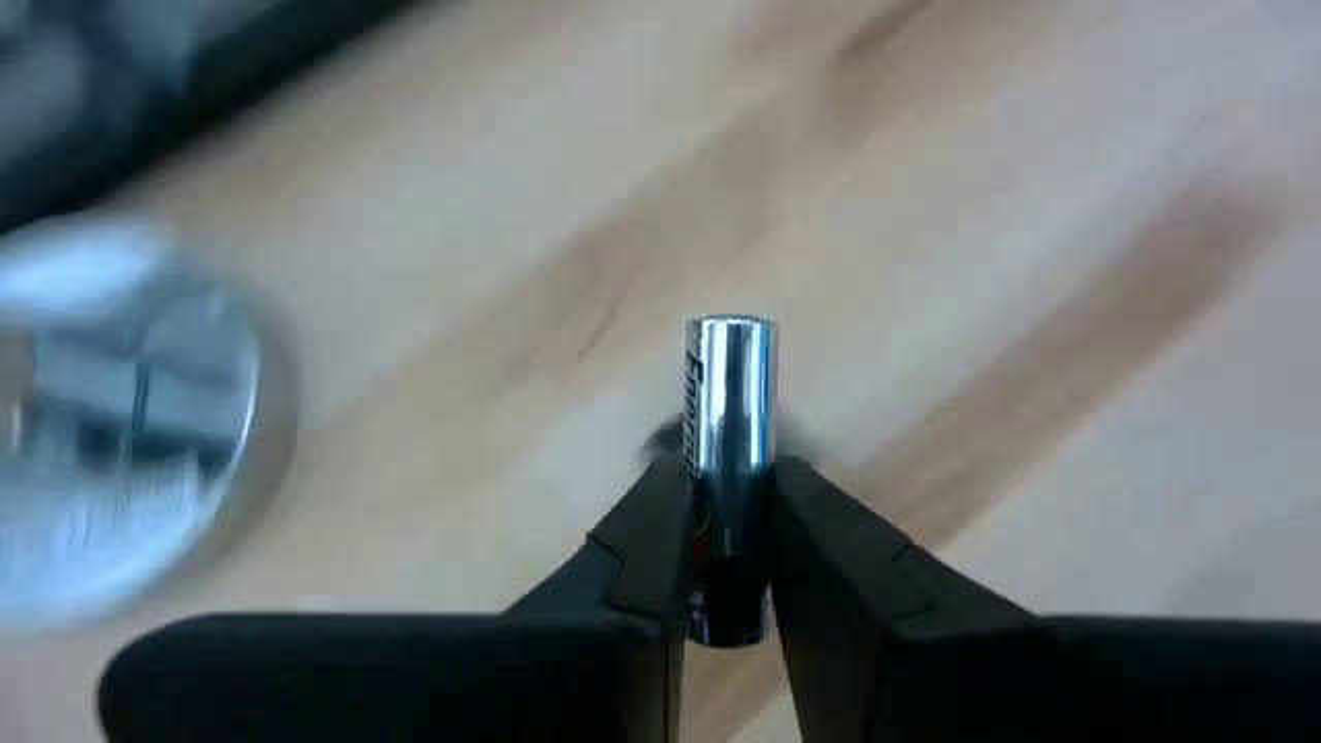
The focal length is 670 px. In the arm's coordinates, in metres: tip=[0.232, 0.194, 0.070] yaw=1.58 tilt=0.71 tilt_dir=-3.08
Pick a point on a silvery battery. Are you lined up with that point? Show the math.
Silvery battery: at (727, 403)
Where the gripper would land if lowered vertically: (728, 495)
Offset right in the image ≈ -0.001 m
Offset up in the image ≈ 0.010 m
Image right, in the arm's axes = (cos(yaw), sin(yaw)) = (cos(1.58), sin(1.58)) = (-0.009, 1.000)
Image up, in the arm's axes = (-sin(yaw), cos(yaw)) = (-1.000, -0.009)
Move = offset right × image right + offset up × image up = -0.001 × (-0.009, 1.000) + 0.010 × (-1.000, -0.009) = (-0.010, -0.001) m
Goal = tip + move = (0.232, 0.194) + (-0.010, -0.001) = (0.222, 0.193) m
Length of the move = √((-0.010)² + (-0.001)²) = 0.010 m
Lined up (within 0.02 m)? 0.010 < 0.02, so yes
